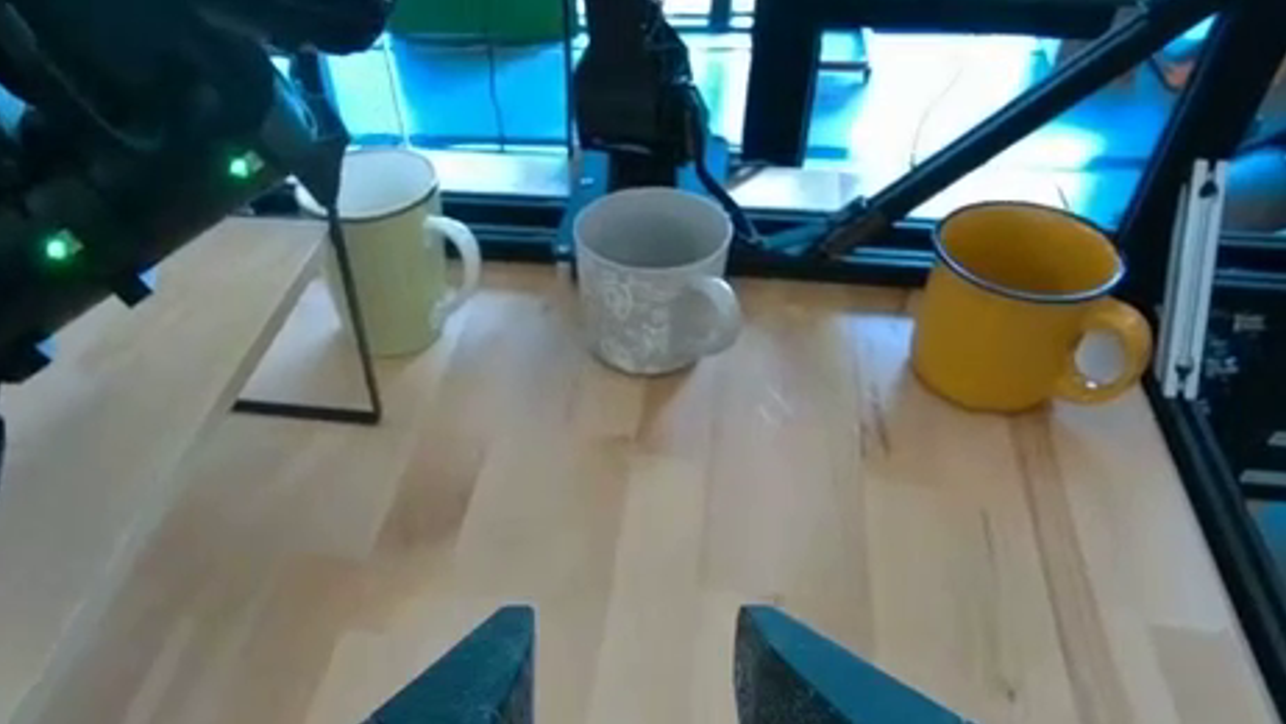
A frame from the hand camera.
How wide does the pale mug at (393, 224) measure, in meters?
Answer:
Approx. 0.078 m.
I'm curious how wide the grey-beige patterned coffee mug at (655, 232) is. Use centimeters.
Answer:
Approx. 9.3 cm.
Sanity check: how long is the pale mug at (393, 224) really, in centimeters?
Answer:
Approx. 13.5 cm.
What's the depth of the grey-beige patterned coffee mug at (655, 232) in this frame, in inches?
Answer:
Approx. 24.4 in.
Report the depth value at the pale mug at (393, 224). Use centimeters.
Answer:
Approx. 57.7 cm.
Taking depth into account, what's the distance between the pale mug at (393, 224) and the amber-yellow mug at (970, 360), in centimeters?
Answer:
Approx. 38.0 cm.
